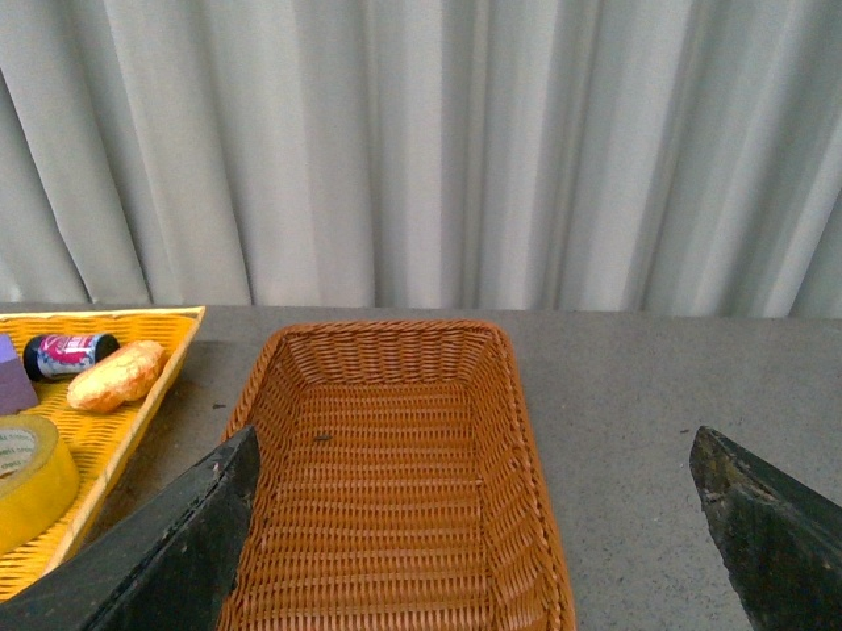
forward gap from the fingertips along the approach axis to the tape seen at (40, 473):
20.4 cm
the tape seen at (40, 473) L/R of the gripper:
left
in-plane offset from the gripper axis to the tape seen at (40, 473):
left: 29.6 cm and down: 22.5 cm
